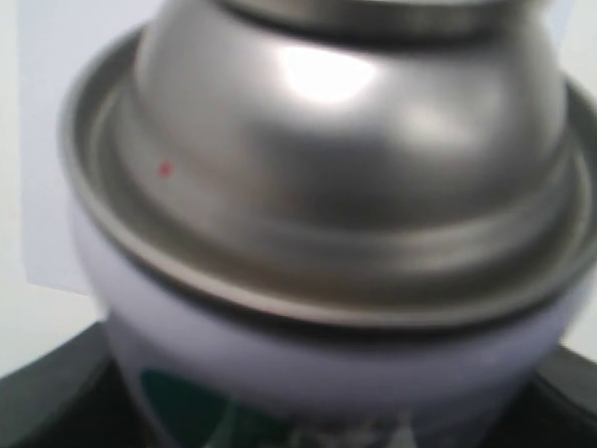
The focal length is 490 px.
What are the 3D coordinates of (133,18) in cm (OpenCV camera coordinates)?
(-6.7, -8.3, 19.9)

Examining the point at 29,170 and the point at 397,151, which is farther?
the point at 29,170

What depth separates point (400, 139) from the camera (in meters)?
0.189

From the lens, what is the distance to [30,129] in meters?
0.223

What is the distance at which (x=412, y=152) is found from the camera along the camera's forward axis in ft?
0.622

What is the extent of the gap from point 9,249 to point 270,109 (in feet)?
0.503

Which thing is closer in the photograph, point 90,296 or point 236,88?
point 236,88

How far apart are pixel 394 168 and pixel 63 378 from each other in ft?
0.471

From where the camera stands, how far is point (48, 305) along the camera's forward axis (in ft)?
0.820

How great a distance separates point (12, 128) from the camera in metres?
0.224

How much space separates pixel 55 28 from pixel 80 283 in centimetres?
11.6

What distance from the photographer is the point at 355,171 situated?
7.40 inches

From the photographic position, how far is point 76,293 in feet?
0.805

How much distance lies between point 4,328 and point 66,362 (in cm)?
21.8

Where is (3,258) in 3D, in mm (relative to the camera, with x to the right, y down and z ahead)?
(-145, 17, 247)

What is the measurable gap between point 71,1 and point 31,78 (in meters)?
0.038

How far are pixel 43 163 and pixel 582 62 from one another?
22.5 cm

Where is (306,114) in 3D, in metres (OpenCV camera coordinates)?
(0.003, -0.042, 0.187)

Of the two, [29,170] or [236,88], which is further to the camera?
[29,170]

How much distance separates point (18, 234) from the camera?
0.242 m

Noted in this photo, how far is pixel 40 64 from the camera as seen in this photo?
0.693ft
